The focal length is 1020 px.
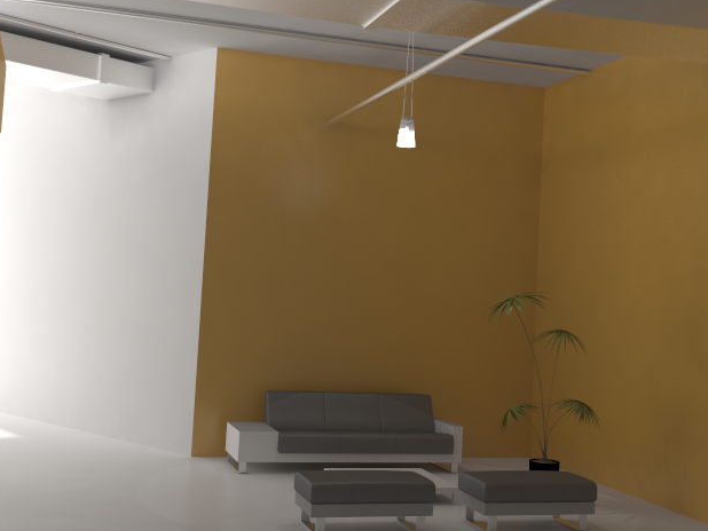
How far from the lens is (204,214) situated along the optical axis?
11202mm

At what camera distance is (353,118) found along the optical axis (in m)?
11.7

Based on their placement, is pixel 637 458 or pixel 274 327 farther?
pixel 274 327

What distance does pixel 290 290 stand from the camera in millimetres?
11436

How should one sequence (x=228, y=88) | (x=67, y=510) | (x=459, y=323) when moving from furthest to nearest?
1. (x=459, y=323)
2. (x=228, y=88)
3. (x=67, y=510)

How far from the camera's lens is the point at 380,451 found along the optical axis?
10.6 metres

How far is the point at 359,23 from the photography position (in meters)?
8.09

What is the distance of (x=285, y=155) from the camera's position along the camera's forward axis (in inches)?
450

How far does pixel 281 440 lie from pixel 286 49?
166 inches

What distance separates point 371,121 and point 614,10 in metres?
4.42

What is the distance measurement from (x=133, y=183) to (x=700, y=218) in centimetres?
654

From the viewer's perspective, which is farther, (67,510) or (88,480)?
(88,480)

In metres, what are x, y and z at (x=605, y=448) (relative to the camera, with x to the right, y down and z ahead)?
(2.61, 1.90, 10.61)

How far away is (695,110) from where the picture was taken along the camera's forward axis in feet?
30.8

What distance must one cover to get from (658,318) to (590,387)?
1.46m

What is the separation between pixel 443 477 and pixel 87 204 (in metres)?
5.68

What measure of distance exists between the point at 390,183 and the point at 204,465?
12.4 feet

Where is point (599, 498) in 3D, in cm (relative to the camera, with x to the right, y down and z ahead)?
(238, 225, 989)

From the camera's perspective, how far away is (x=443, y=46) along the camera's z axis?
10.6m

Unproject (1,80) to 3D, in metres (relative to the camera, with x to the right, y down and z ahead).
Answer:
(-3.39, -1.78, 9.76)

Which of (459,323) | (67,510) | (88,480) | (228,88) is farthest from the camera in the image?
(459,323)

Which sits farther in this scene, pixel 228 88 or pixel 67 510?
pixel 228 88

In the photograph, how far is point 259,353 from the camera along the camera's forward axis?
37.2ft
